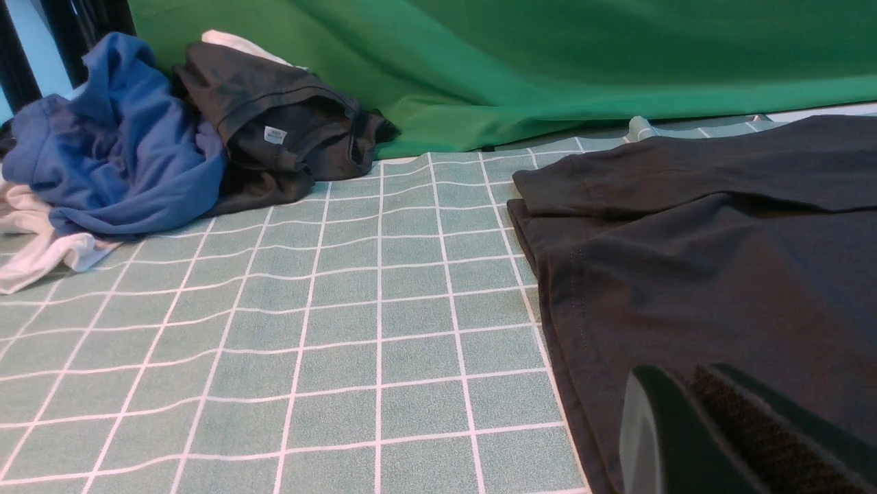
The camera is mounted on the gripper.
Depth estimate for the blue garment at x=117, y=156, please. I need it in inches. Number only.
21.3
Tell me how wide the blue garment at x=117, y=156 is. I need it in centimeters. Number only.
14.3
